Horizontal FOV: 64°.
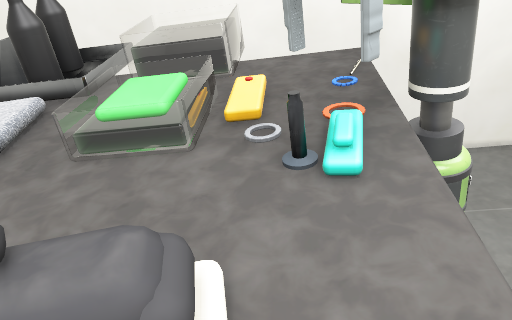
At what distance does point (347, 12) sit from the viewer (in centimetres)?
175.5

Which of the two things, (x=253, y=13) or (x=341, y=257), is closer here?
(x=341, y=257)

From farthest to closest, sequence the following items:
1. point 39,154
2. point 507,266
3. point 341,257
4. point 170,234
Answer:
point 507,266 > point 39,154 > point 341,257 > point 170,234

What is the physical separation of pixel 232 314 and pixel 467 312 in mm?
198

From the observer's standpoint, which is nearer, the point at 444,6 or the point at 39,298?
the point at 39,298

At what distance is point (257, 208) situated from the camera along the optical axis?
0.507 meters

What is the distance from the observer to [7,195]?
0.625m

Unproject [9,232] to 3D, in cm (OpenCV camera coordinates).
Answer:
(-32.1, 9.4, 53.5)

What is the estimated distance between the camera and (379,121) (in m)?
0.675

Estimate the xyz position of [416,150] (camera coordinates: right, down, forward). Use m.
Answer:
(0.226, -0.013, 0.578)

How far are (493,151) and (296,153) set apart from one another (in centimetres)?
175.7

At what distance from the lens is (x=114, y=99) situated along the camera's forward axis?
28.55 inches

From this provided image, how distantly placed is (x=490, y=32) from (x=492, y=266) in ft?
5.604

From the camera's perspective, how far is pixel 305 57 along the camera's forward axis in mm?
1065

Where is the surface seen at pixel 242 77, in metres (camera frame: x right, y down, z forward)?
(-0.030, -0.181, 0.900)

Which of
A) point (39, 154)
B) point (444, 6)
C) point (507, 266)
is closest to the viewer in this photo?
point (444, 6)

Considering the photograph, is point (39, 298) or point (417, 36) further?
point (417, 36)

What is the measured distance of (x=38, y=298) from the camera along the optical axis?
27.6 cm

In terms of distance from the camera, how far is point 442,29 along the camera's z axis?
0.718 meters

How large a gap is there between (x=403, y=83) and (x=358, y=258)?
64.94 inches

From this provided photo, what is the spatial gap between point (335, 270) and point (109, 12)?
5.825ft

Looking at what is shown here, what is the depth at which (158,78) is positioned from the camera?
0.805 m

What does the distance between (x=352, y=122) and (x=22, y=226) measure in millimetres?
473
